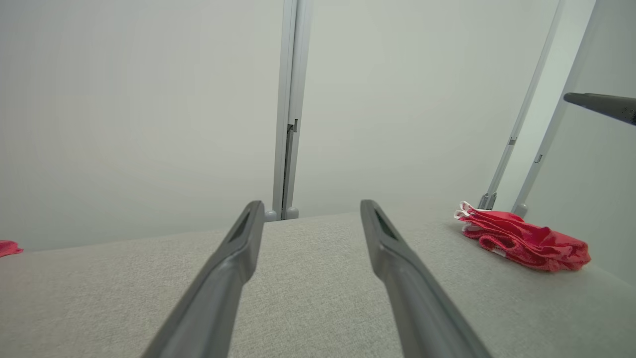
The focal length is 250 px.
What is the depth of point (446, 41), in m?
0.751
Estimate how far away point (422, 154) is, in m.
0.879
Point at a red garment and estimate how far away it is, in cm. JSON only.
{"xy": [539, 247], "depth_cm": 33.5}
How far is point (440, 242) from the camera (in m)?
0.392
